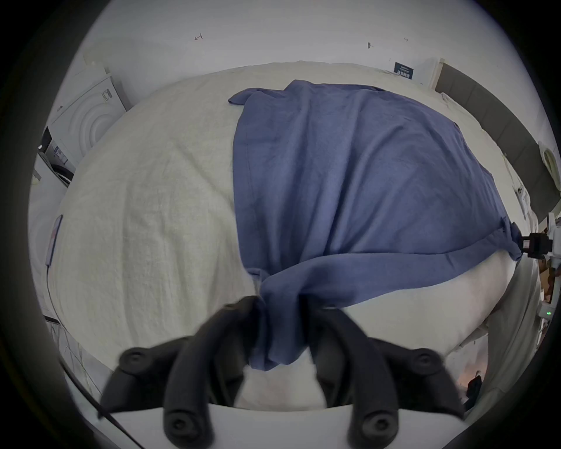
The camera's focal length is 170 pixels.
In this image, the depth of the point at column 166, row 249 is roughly 0.143 m.
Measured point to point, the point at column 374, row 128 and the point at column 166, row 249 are 0.347 m apart.
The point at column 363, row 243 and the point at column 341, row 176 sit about 0.076 m from each other.
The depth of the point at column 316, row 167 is 0.181 m.
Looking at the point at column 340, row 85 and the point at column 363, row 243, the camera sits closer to the point at column 363, row 243.
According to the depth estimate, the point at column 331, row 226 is 0.150 m from the camera.
